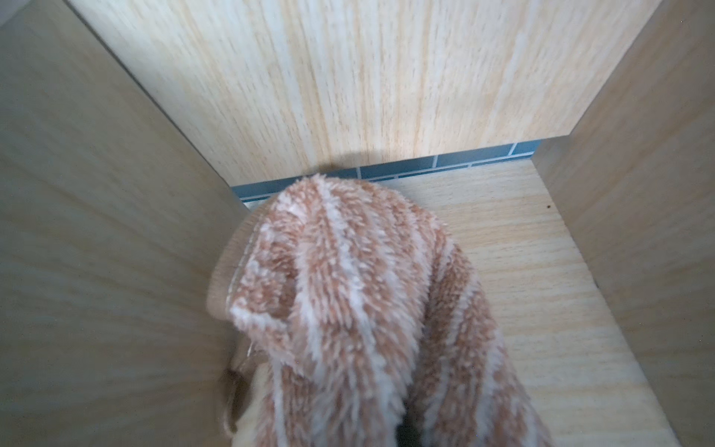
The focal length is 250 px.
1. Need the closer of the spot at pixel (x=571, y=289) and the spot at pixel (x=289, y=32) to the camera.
The spot at pixel (x=289, y=32)
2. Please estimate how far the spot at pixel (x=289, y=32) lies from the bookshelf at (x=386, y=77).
About 0.036 metres
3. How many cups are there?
There are no cups in view.
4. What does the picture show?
A fluffy, brownish-pink and white striped cloth is bunched up inside a light wooden compartment, with a strip of blue tile-like pattern showing at the back.
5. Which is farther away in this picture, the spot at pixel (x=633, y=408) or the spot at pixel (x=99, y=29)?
The spot at pixel (x=633, y=408)
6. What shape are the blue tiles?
They look rectangular.
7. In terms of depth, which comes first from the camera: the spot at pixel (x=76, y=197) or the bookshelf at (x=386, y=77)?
The spot at pixel (x=76, y=197)
